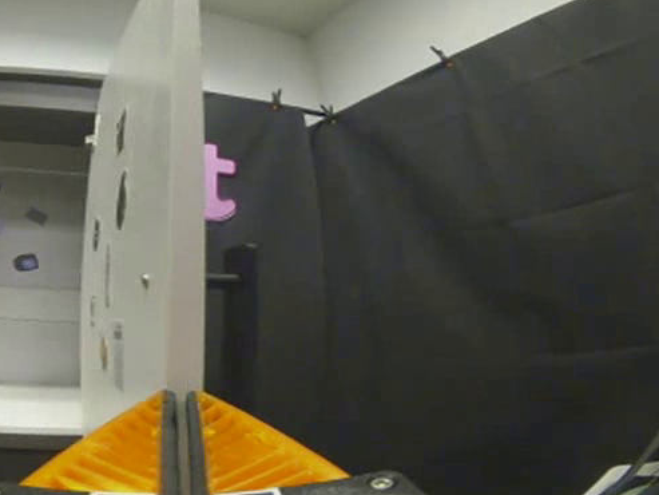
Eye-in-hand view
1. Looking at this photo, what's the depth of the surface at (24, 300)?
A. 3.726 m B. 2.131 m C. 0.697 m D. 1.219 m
C
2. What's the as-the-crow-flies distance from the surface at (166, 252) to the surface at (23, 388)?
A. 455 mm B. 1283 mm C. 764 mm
C
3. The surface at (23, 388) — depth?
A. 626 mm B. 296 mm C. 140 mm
A
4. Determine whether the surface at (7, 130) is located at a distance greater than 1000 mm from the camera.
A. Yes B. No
B
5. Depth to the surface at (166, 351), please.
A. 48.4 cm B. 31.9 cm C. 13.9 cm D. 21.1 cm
C
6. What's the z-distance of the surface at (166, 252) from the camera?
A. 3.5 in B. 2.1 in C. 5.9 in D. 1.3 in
C
